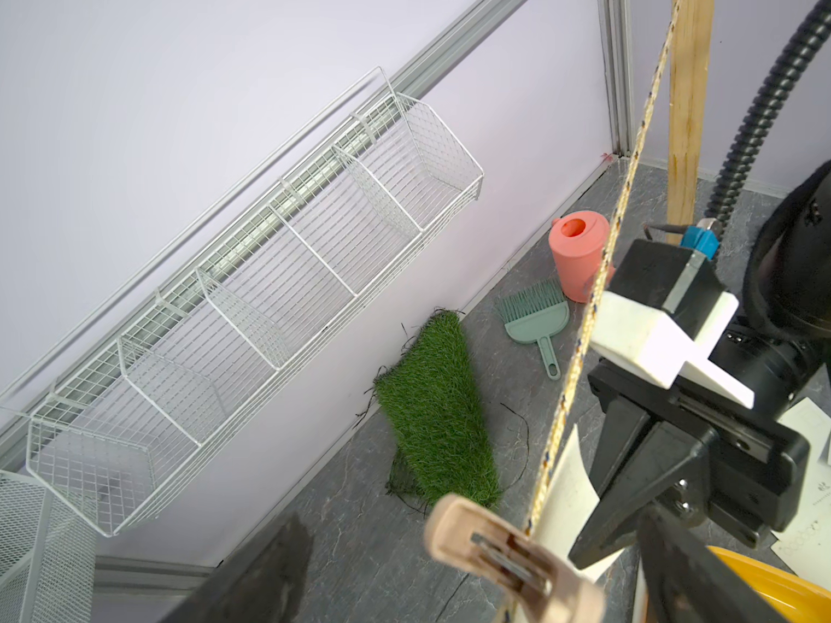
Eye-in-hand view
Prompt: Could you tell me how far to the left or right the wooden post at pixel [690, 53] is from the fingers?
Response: 18.1cm to the right, roughly.

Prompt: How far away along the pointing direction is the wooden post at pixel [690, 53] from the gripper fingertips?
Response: 29.1cm along the approach axis.

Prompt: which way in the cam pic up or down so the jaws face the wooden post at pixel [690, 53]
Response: Up in the wrist-cam view.

